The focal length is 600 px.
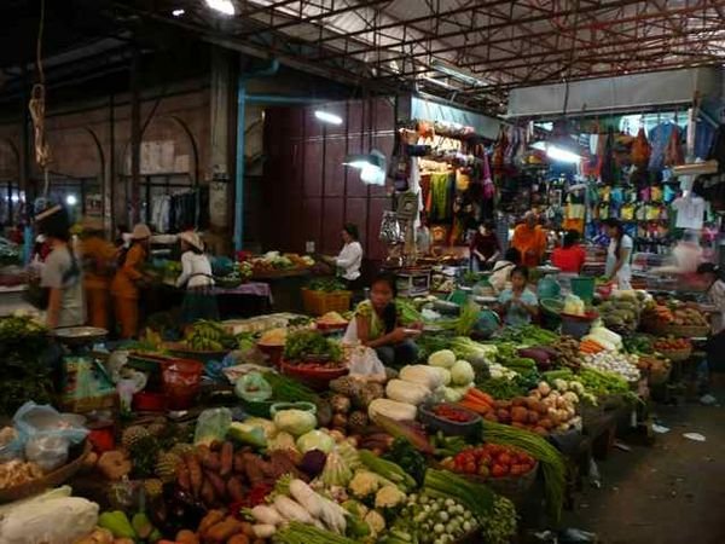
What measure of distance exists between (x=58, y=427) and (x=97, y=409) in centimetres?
58

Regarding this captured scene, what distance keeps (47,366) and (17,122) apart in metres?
18.0

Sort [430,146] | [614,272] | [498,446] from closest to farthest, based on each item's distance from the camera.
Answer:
[498,446]
[614,272]
[430,146]

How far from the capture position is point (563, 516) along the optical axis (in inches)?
171

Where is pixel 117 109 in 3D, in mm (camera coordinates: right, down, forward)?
(-6219, -4131, 15219)

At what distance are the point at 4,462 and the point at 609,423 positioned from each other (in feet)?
14.6

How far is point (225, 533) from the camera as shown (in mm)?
2414

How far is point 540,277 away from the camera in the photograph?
26.5 feet

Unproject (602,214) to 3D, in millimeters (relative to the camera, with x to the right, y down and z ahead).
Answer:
(5361, -1283, 13383)

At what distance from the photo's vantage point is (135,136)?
976 cm

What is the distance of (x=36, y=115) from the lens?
6148 mm

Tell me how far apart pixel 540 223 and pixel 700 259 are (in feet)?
14.5

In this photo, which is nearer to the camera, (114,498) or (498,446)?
(114,498)

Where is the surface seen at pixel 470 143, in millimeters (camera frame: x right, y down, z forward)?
(2267, -2698, 12555)

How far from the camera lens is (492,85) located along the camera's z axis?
12.9 m

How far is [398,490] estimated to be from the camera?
297cm

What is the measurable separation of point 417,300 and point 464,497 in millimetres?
4543

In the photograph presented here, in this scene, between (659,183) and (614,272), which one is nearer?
(614,272)

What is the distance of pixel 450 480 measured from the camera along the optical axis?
3.07 metres

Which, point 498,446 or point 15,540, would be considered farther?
point 498,446

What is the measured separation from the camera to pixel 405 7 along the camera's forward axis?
39.0ft

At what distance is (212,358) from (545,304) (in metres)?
3.99

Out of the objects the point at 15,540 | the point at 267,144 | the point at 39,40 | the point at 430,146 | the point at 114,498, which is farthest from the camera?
the point at 267,144
